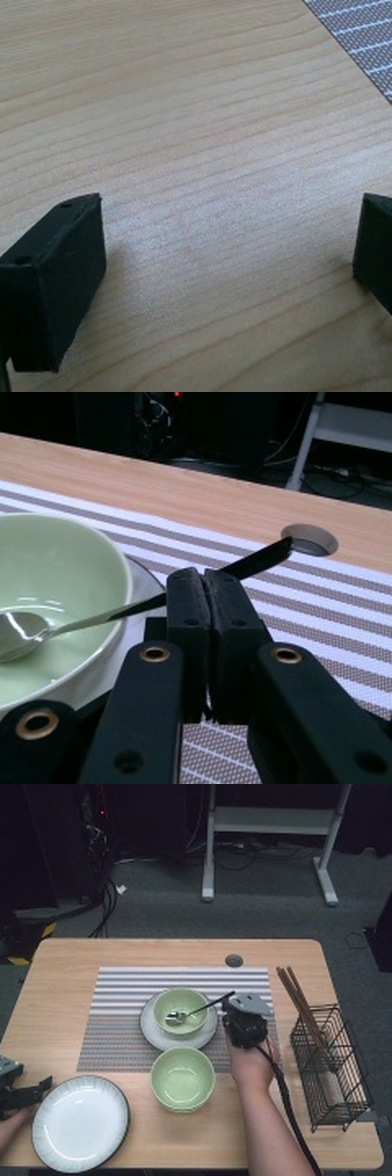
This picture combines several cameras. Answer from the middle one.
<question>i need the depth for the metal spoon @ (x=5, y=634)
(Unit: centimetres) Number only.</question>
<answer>18.4</answer>
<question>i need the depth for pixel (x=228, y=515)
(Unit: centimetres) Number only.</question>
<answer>34.3</answer>
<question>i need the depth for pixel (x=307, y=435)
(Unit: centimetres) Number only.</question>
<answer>157.2</answer>
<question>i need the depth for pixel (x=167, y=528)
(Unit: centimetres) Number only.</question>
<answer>31.8</answer>
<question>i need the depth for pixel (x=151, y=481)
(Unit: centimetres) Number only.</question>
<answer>38.4</answer>
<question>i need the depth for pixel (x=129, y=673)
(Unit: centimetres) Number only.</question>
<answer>6.6</answer>
